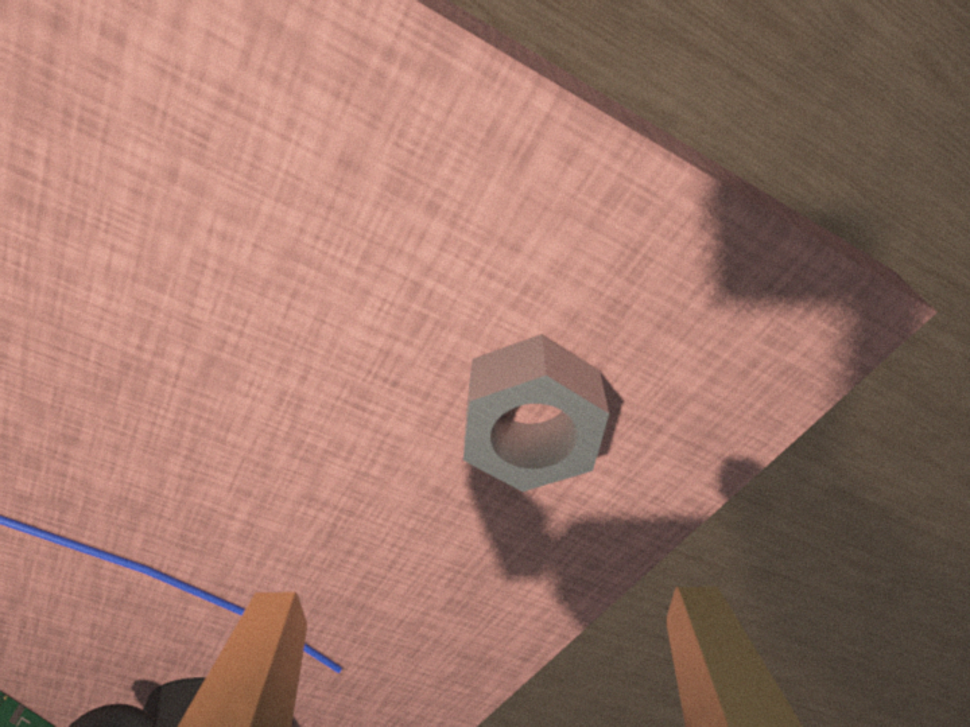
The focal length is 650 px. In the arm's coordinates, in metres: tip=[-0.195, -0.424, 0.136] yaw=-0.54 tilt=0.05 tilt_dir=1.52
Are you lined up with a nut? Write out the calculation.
Nut: at (542, 442)
Spot straight below the gripper: (490, 328)
Error right in the image ≈ 0.017 m
Error up in the image ≈ -0.036 m
Image right, in the arm's axes = (cos(yaw), sin(yaw)) = (cos(-0.54), sin(-0.54)) = (0.858, -0.514)
Image up, in the arm's axes = (-sin(yaw), cos(yaw)) = (0.514, 0.858)
Move = error right × image right + error up × image up = 0.017 × (0.858, -0.514) + (-0.036) × (0.514, 0.858) = (-0.004, -0.040) m
Target = tip + move = (-0.195, -0.424) + (-0.004, -0.040) = (-0.199, -0.464) m
Distance to move = √((-0.004)² + (-0.040)²) = 0.040 m
Lined up (within 0.02 m)? 0.040 ≥ 0.02, so no
